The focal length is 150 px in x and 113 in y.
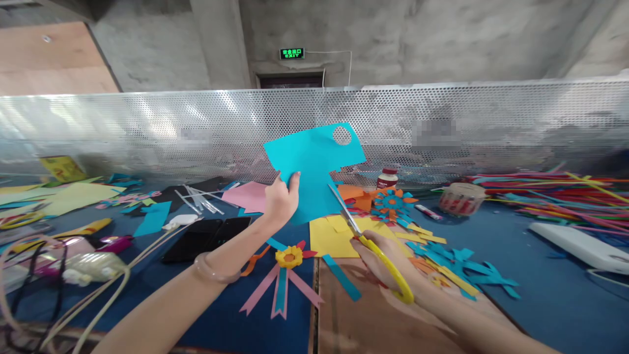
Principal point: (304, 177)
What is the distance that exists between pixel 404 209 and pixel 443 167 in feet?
1.755

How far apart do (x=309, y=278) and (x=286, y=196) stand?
0.649ft

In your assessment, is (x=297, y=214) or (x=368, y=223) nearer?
(x=297, y=214)

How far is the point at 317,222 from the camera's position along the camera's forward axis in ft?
1.419

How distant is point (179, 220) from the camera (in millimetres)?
421

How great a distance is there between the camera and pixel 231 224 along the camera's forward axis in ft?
1.370

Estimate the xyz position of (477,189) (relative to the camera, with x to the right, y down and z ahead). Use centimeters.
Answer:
(49.5, 4.7, 44.2)

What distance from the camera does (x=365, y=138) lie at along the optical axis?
1.964ft

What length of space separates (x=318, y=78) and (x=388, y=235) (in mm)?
2701

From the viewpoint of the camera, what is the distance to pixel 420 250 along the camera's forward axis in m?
0.334

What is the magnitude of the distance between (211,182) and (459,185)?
946 mm

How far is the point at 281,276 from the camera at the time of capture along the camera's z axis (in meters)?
0.274

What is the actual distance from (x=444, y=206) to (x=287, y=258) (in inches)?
19.95

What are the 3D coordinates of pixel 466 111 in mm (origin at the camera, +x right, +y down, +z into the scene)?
(549, -296, 522)

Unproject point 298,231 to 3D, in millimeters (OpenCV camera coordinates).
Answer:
(-14, 182, 392)

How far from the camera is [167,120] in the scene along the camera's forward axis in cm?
99.6

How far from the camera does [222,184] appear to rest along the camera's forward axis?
0.752m

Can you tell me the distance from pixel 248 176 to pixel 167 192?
334mm

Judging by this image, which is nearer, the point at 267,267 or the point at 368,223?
the point at 267,267

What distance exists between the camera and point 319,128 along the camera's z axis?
0.929ft
